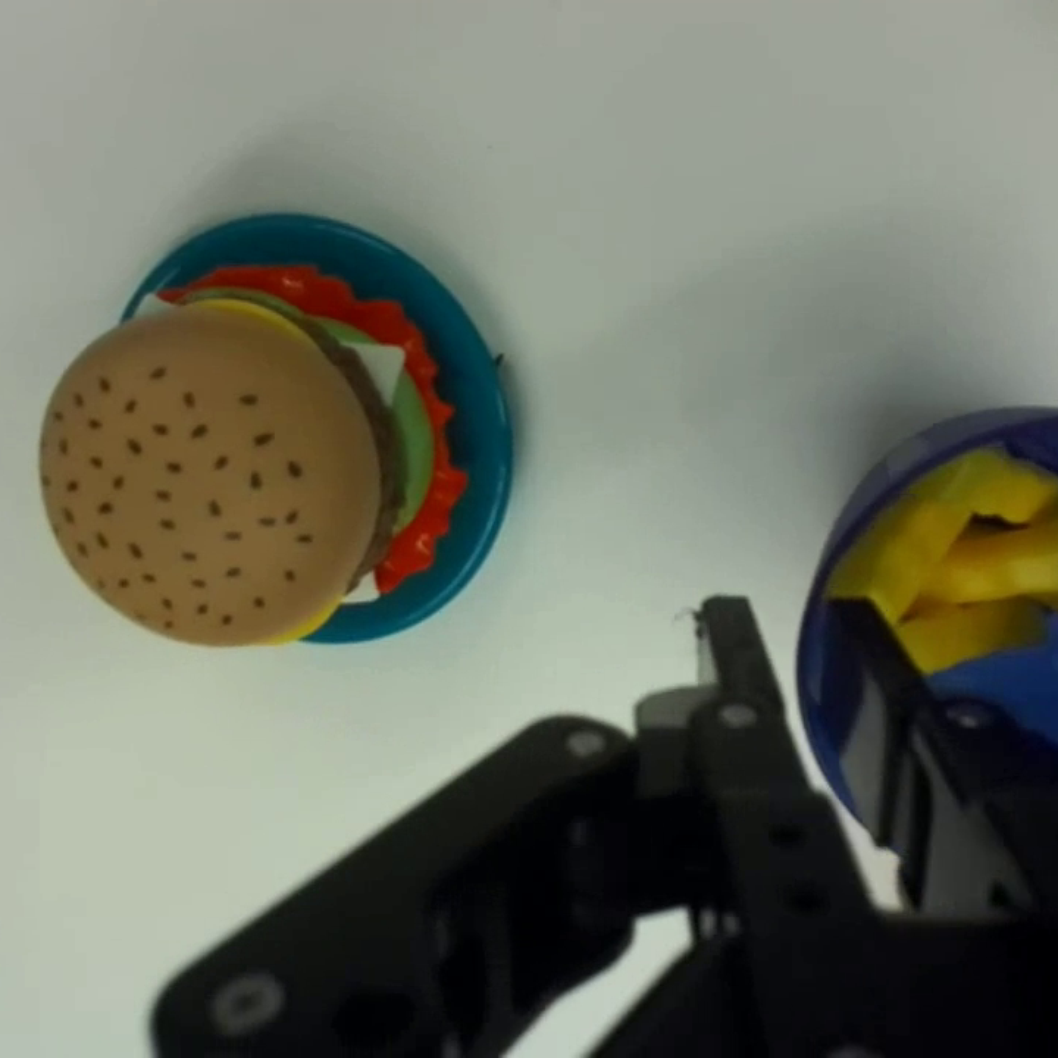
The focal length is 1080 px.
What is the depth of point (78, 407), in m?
0.19
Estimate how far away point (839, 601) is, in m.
0.17
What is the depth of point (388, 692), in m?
0.27
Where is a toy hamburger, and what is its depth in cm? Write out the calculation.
Location: (250, 479)
Edge pixels: (53, 529), (436, 387)
Size in the image = √((436 − 53)² + (529 − 387)²) = 408 px
Physical size ≈ 7.8 cm
Depth = focal length × physical size / size in the image = 1080 × 7.8 / 408 = 20.6 cm
